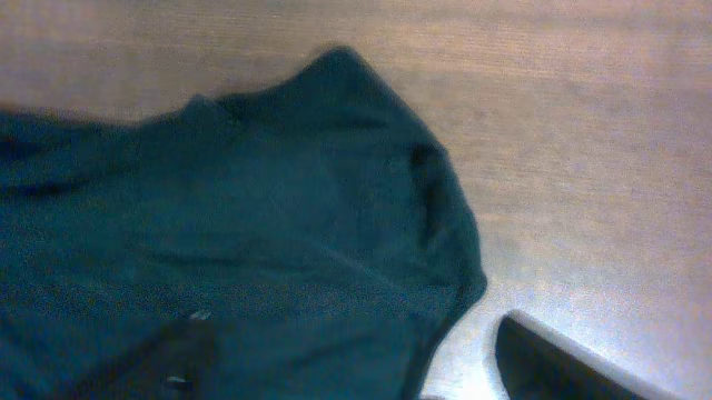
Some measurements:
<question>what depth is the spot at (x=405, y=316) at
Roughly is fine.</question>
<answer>~0.23 m</answer>
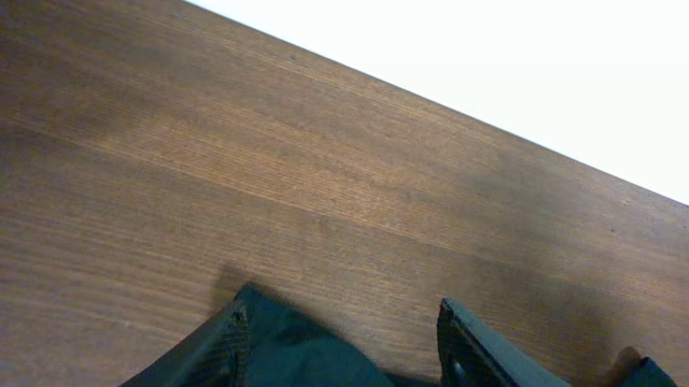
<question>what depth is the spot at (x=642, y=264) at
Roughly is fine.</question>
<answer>~0.38 m</answer>
